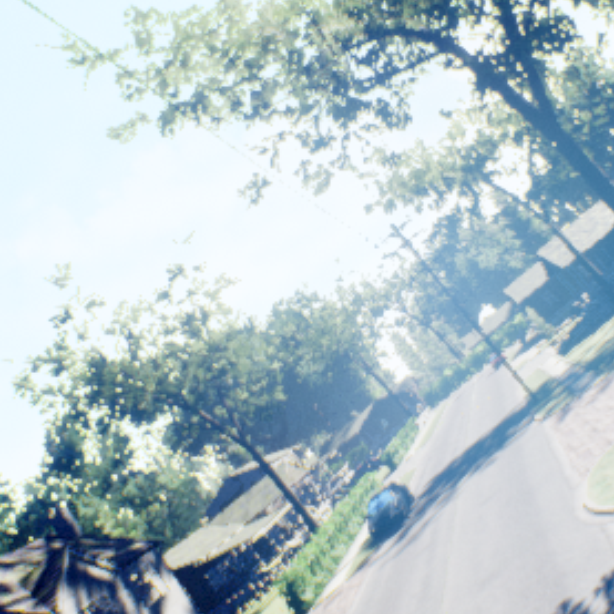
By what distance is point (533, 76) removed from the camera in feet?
54.0

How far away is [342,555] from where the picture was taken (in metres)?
37.7

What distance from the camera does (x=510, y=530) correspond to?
19.4m

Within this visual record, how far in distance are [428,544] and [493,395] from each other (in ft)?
109

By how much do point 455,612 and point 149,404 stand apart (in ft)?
102

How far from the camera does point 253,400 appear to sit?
50.7 m

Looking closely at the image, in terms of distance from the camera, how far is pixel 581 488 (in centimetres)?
1787

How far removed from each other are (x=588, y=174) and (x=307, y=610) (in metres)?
23.9

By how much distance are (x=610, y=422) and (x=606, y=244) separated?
41643 millimetres

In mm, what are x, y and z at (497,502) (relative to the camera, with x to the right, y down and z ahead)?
(6406, 6347, 23450)

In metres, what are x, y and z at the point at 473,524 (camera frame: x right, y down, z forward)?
(5.54, 6.98, 23.28)

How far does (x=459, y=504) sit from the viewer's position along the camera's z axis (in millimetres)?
27839

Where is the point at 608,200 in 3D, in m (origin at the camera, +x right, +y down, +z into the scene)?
(7.19, -2.55, 16.06)

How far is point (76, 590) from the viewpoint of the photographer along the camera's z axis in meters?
36.5

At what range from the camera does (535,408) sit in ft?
112

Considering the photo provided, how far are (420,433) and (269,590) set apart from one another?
112 feet

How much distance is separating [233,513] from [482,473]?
4297cm

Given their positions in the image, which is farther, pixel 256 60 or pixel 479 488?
pixel 479 488

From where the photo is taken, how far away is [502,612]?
14.6 m
